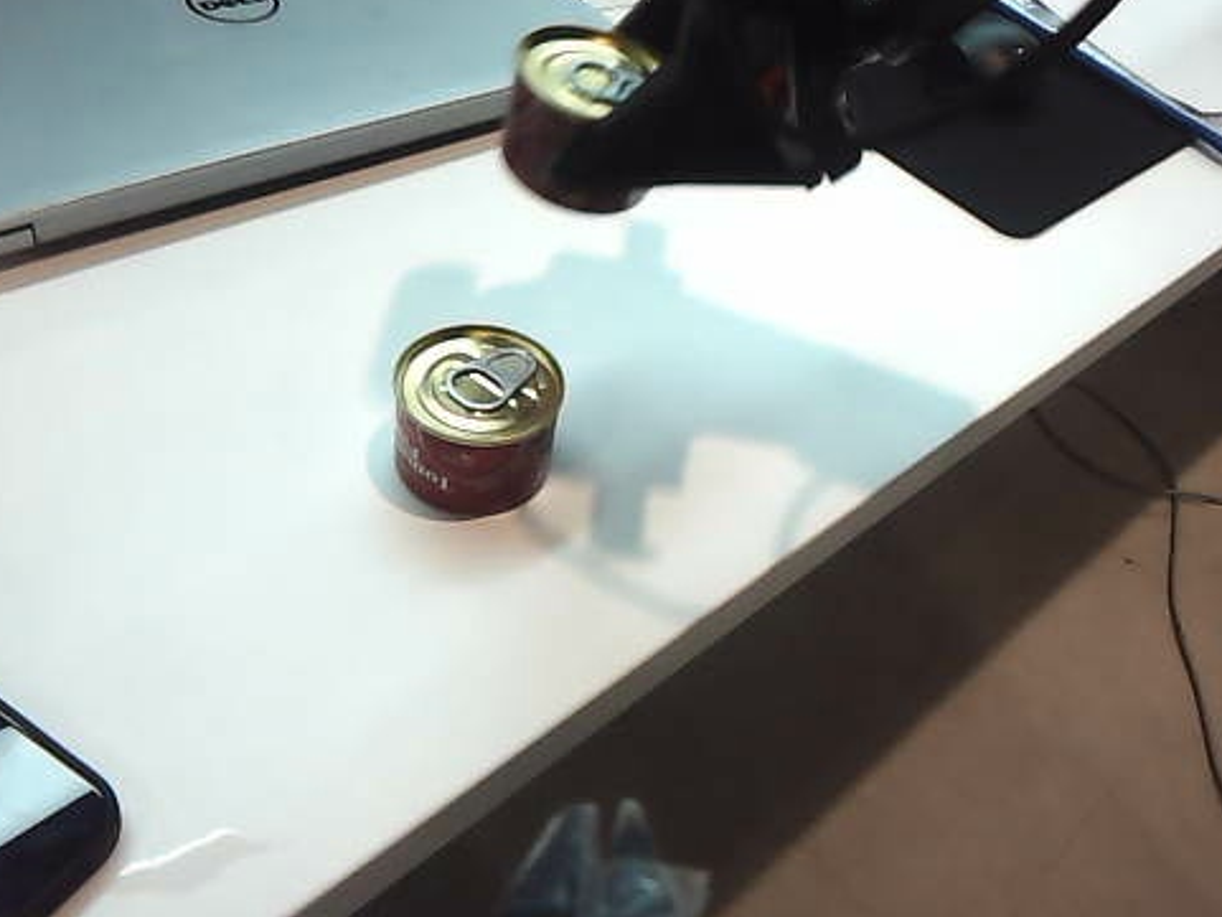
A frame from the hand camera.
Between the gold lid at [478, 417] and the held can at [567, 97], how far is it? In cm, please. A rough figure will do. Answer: Approx. 10 cm.
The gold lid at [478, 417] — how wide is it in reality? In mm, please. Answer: Approx. 53 mm.
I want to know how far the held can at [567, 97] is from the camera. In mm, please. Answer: Approx. 349 mm.
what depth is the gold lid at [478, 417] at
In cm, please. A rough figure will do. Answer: Approx. 36 cm.
